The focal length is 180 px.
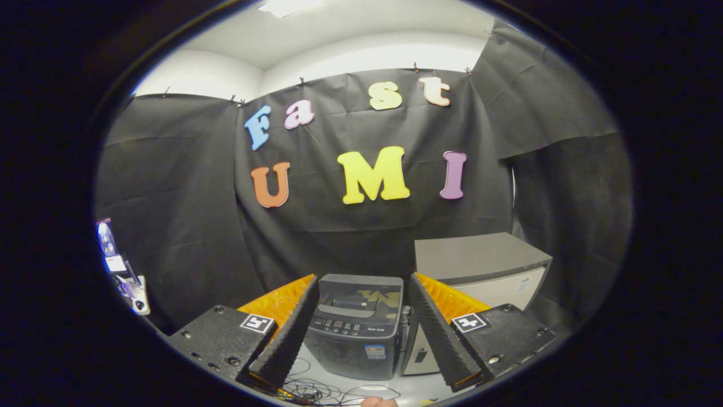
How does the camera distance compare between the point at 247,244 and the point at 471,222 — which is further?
the point at 247,244

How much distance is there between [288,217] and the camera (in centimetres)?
79.3

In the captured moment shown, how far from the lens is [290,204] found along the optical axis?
2.555 ft

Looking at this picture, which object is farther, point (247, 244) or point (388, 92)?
point (247, 244)

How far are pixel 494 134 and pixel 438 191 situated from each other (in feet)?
1.40

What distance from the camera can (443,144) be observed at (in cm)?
63.6

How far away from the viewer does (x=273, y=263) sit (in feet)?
2.82

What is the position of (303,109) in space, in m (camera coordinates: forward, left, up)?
(0.683, 0.292, 0.508)

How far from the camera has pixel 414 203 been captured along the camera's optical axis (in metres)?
0.69

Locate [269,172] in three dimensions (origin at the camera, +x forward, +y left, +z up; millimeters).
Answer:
(775, 471, 188)

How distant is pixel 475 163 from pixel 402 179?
0.32 m

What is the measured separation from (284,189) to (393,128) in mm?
558

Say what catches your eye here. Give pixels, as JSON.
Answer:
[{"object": "small square black-and-white marker", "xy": [257, 323]}, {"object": "white table", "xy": [418, 387]}, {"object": "stand", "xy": [121, 266]}, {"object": "black cloth wall", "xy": [181, 198]}, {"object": "washing machine", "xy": [356, 333]}]

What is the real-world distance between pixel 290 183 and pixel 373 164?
1.252 ft

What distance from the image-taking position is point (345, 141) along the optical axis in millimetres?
679

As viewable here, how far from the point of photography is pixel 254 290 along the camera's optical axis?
917 millimetres

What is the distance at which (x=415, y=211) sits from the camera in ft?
2.27
